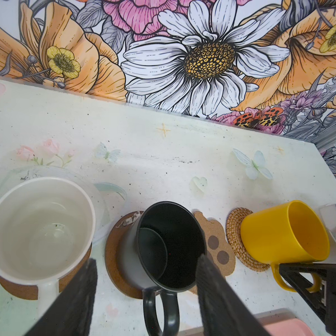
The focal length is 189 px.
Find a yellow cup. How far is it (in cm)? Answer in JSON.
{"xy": [285, 233], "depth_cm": 26.5}
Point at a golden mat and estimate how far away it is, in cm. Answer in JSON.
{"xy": [234, 233], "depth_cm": 35.5}
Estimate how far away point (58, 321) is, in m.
0.060
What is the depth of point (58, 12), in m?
0.299
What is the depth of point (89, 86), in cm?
41.4
